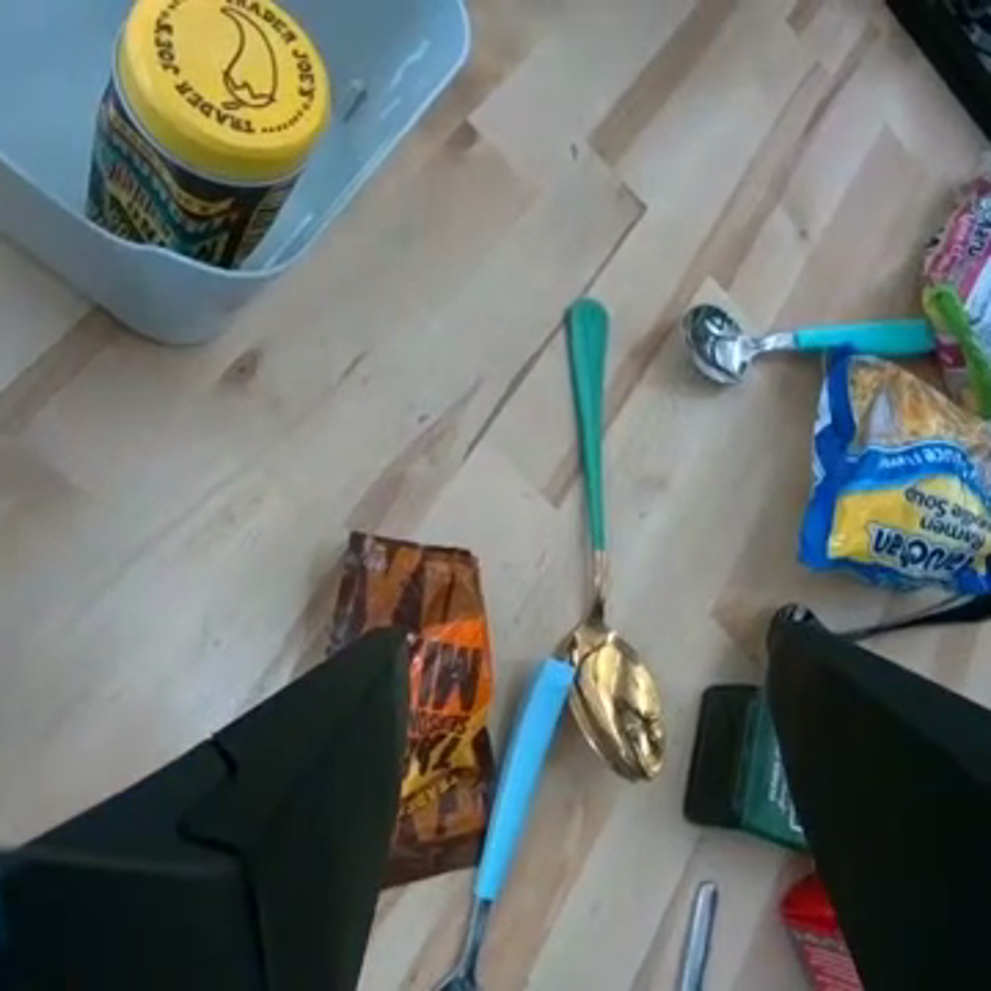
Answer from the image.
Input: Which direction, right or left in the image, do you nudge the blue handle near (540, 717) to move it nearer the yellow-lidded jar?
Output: Left.
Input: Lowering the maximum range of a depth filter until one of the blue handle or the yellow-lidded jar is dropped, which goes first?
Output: The blue handle.
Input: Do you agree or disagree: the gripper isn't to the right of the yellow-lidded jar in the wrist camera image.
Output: Disagree.
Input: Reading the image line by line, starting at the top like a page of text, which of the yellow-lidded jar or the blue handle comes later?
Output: The blue handle.
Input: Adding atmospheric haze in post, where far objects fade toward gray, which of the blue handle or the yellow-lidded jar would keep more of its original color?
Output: The yellow-lidded jar.
